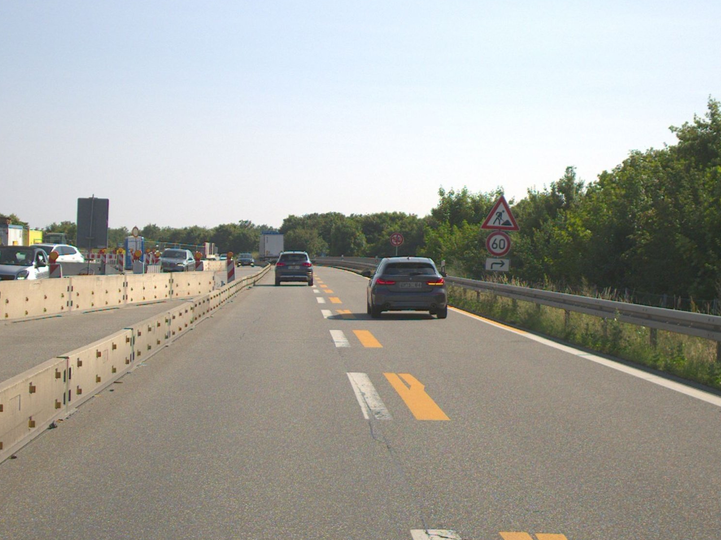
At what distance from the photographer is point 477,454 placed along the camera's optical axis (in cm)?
1242

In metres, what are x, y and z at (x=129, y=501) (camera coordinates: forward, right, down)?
(9.83, -1.36, 1.36)

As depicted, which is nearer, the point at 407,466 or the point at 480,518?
the point at 480,518

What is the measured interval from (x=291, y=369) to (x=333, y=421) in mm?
6212

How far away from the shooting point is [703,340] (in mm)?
23129

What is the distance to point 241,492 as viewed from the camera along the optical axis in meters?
10.3

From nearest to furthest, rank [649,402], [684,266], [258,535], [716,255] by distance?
[258,535] → [649,402] → [716,255] → [684,266]

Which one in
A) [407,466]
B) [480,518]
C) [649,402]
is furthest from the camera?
[649,402]

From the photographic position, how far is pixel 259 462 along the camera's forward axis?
11771 mm

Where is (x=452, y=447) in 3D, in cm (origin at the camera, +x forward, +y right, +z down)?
(1281, 70, 136)

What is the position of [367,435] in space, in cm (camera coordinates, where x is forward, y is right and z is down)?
(1352, 6, 134)

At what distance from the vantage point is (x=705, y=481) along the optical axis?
11.1 meters

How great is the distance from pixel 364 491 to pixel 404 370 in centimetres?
1052

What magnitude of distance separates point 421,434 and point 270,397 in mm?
3490

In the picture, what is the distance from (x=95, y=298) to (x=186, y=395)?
23.2 meters

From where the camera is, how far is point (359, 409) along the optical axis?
1586 cm

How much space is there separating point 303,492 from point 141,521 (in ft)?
4.67

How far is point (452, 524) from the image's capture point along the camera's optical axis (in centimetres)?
928

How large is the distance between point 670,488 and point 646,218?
36538 millimetres

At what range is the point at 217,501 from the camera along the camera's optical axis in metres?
9.89

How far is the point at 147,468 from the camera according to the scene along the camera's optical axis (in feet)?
37.2

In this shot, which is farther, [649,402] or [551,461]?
[649,402]

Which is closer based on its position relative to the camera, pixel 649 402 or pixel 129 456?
pixel 129 456
